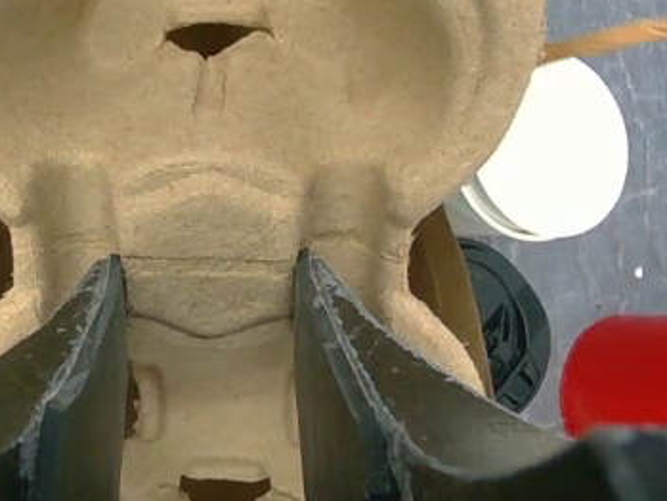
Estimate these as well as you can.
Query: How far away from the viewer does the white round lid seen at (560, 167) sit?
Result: Somewhere near 0.381 m.
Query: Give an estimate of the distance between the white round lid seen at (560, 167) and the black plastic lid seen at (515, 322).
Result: approx 0.075 m
